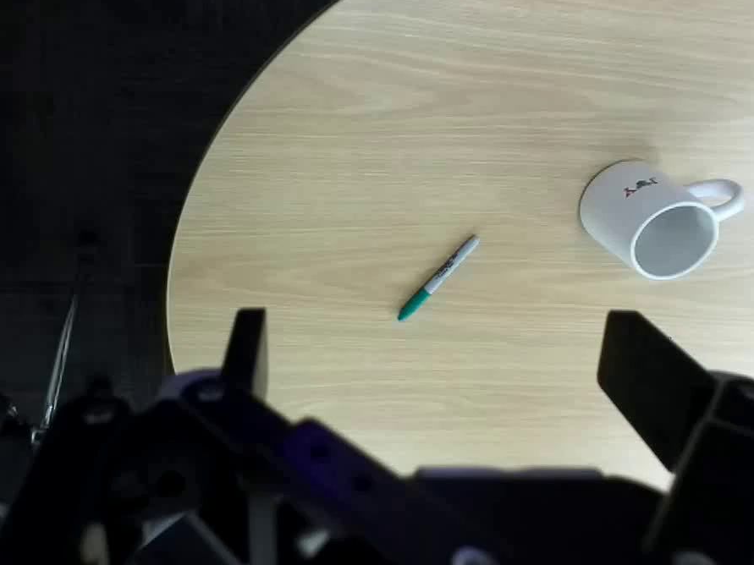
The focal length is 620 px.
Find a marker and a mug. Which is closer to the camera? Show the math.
Marker: pixel (470, 244), depth ≈ 70.6 cm
Mug: pixel (646, 219), depth ≈ 59.7 cm
Compare the depths: 59.7 < 70.6
Closer to the camera: mug
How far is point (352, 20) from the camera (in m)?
0.586
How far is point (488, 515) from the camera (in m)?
0.088
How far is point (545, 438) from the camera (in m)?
0.877
